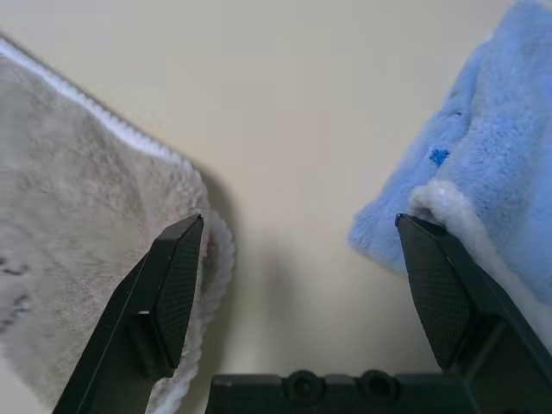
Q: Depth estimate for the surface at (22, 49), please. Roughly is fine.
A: 18cm
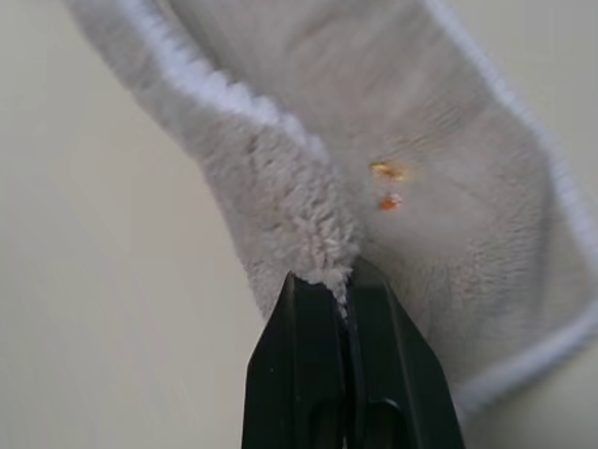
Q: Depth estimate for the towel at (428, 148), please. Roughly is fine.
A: 16cm
